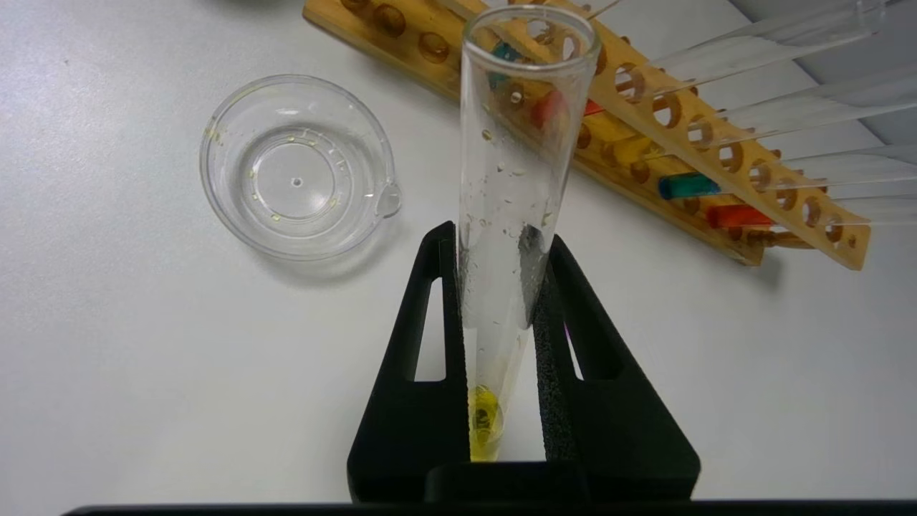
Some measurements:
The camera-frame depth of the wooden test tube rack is 32.7 cm.
